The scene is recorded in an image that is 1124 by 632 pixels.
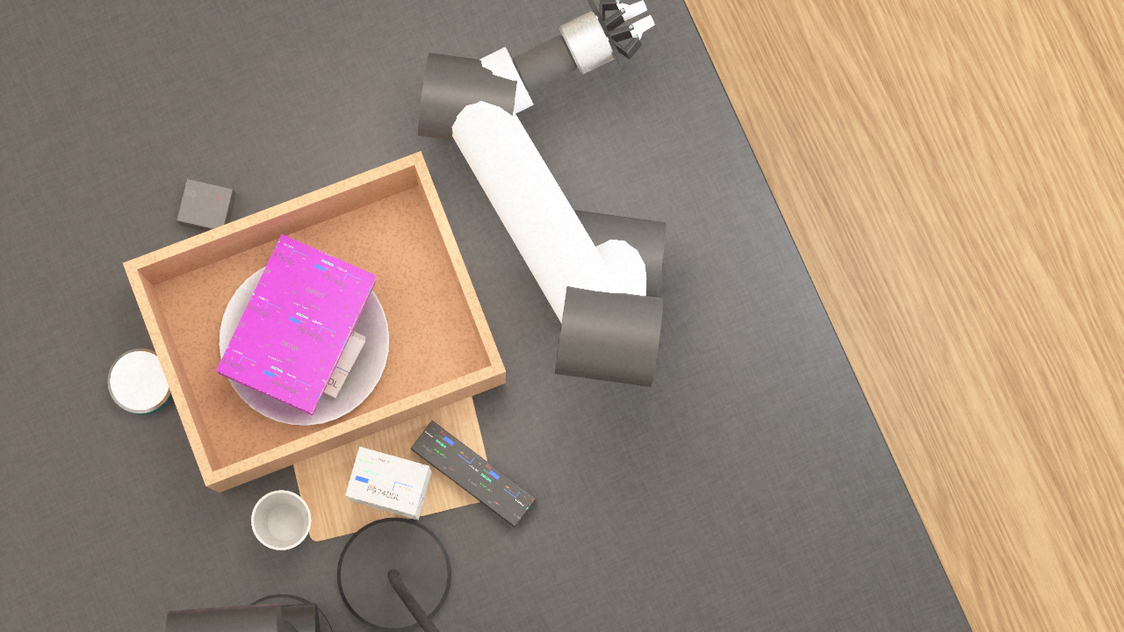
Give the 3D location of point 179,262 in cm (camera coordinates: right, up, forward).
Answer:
(-48.9, 6.9, 350.1)

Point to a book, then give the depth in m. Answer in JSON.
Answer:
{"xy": [297, 325], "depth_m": 3.484}

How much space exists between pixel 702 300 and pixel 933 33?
116.2 cm

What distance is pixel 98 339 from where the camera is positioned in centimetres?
359.5

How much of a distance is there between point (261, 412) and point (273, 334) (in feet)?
0.44

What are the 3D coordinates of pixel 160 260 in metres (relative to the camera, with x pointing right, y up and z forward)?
(-0.504, 0.070, 3.438)

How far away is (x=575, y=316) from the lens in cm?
318.5

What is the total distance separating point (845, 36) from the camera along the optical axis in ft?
15.07

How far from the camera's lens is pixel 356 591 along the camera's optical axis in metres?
3.55

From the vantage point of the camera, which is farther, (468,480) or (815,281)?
(815,281)

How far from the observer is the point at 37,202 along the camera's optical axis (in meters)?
3.61

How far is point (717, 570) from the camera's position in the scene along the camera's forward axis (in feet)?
11.75

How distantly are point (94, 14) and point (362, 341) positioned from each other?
1.891ft

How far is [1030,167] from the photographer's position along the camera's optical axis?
457.6 centimetres

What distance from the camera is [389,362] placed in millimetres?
3598

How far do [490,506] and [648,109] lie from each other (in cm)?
57.2

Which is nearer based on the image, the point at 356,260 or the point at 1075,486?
the point at 356,260
